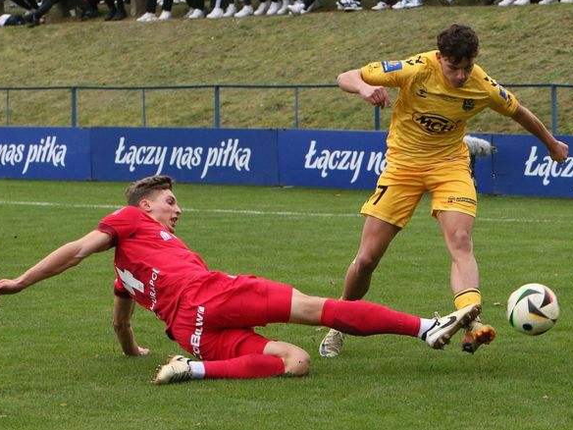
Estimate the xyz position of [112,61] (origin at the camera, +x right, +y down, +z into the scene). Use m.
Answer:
(-4.83, -4.26, 36.42)

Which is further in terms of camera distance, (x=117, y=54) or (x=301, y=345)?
(x=117, y=54)

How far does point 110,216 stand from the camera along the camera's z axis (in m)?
7.82

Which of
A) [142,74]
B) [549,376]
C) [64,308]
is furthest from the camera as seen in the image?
[142,74]

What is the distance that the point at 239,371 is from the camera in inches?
294

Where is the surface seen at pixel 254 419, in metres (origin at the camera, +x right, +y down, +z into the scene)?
(-0.16, 1.02, 6.56)

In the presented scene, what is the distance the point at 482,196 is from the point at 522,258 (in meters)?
8.38

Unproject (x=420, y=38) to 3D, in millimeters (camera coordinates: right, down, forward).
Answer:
(3090, -4063, 30236)

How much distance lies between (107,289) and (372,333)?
14.5 ft

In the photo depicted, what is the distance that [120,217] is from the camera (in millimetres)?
7790

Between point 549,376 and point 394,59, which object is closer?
point 549,376

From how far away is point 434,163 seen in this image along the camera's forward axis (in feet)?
28.1

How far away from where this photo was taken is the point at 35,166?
1070 inches

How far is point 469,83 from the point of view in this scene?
8.36 m

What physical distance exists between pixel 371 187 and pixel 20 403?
1599 cm

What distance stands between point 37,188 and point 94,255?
10700 millimetres

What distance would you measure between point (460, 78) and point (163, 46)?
28.6 m

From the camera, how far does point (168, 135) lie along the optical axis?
25521 millimetres

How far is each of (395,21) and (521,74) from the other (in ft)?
17.2

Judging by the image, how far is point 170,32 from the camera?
36.6 m

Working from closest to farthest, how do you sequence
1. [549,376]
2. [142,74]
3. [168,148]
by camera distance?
[549,376] → [168,148] → [142,74]

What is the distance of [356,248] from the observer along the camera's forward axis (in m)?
14.4

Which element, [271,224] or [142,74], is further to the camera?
[142,74]
